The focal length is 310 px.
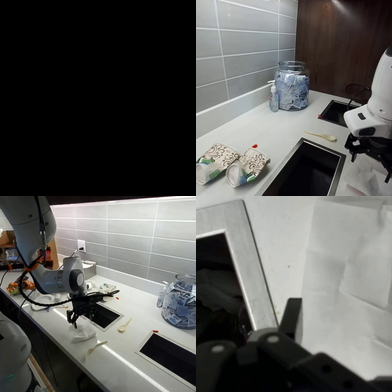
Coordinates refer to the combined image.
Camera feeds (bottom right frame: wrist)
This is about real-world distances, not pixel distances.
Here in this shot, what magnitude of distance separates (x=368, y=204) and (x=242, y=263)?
0.304 feet

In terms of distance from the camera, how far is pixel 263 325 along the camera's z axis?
8.70 inches

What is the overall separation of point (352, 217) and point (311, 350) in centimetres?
9.8

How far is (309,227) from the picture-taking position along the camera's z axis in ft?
0.663

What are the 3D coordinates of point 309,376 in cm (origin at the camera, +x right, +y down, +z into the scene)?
(0.5, 2.3, 8.9)

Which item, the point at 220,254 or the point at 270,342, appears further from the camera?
the point at 220,254

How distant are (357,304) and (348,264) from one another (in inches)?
1.12

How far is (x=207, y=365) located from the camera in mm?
103

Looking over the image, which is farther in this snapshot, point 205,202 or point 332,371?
point 205,202

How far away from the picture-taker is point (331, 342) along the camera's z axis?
220mm

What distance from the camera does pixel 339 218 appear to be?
0.198m

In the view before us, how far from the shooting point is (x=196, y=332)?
59.5cm

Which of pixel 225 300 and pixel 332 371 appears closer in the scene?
pixel 332 371

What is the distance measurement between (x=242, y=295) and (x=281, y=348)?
4.70 inches

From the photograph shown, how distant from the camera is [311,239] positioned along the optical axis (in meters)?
0.204

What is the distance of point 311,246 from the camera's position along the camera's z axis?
205 mm

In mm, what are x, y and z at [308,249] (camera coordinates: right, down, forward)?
(10, -30, 206)
